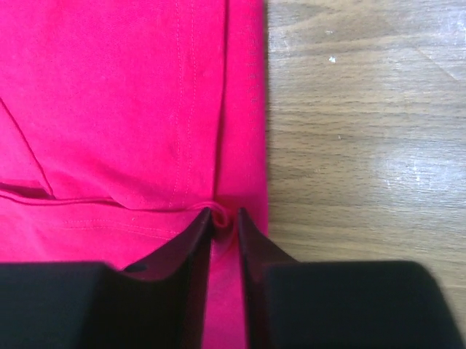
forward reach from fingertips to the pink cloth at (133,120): 4.2 centimeters
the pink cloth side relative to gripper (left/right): Left
